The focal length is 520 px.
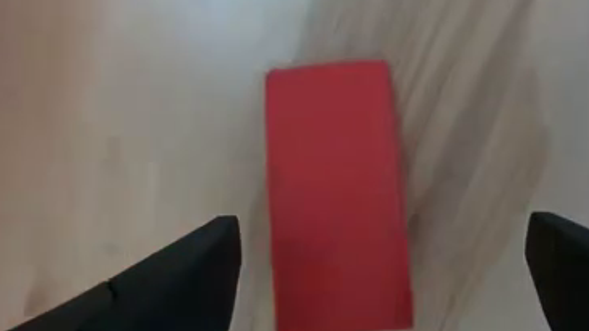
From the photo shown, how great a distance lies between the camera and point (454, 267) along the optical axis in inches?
5.34

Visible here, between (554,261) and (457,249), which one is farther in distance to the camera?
(457,249)

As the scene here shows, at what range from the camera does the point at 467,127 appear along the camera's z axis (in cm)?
12.8

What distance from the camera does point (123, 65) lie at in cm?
13.6

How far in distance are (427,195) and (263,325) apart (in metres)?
0.058

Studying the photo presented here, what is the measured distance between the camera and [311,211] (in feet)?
0.390

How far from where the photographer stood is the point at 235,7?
12.9 centimetres

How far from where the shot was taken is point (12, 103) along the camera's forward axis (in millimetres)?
142

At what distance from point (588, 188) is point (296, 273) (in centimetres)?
7.6

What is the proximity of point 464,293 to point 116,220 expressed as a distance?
95 mm

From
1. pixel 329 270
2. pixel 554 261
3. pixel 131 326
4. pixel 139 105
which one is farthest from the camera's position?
pixel 139 105

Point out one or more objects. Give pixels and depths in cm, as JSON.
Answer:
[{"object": "red bar block", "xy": [333, 195], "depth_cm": 11.8}]

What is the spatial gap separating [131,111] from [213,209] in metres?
0.033

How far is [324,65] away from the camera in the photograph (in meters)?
0.122

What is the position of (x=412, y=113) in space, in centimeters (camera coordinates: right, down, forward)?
(3.0, -1.3, 12.9)

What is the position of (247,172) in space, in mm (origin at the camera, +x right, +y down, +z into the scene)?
(-12, 2, 138)

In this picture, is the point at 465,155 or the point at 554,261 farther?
the point at 465,155

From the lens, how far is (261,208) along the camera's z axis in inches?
5.49
